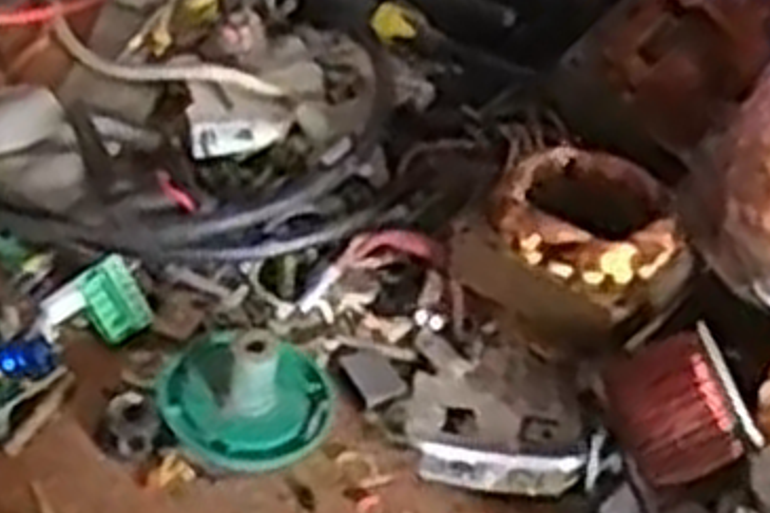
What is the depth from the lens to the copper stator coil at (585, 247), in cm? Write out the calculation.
Opposite edges: (493, 184), (671, 303)
Physical size parallel to the image plane ≈ 8.7 cm
Apparent size = √((671 - 493)² + (303 - 184)²) = 214 px
Focal length ≈ 1610 px
Distance from the camera = focal length · physical size / apparent size = 1610 · 8.7 / 214 = 65.5 cm
